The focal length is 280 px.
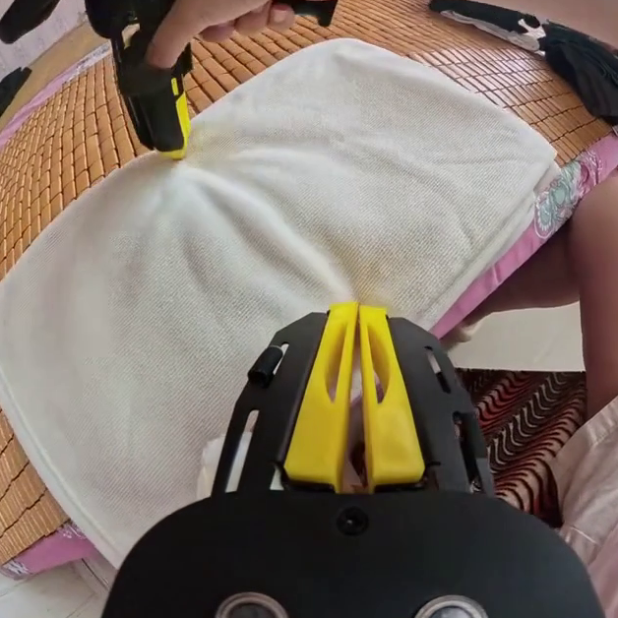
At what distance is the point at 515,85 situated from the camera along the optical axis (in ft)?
0.88

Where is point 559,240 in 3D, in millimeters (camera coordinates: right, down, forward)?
(340, -97, 269)

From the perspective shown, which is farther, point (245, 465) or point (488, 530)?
point (245, 465)

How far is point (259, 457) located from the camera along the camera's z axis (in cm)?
6.5

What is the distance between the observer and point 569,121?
24.9 centimetres

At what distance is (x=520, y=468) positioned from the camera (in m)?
0.19

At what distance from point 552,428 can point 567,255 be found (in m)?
0.24

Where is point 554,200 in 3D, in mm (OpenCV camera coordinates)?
(291, -136, 231)

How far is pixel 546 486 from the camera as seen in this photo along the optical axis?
0.16m

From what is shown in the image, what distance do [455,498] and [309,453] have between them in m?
0.04

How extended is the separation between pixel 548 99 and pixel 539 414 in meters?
0.51

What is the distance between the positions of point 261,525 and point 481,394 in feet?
1.36

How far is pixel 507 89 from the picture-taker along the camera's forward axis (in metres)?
0.27

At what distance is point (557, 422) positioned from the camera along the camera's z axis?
18.7cm

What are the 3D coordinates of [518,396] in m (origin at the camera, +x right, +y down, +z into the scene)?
(0.260, 0.115, 0.274)

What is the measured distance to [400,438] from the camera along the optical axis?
65 millimetres

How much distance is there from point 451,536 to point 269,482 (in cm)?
4.2

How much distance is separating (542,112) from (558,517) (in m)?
0.54

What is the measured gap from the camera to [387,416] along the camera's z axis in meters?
0.07
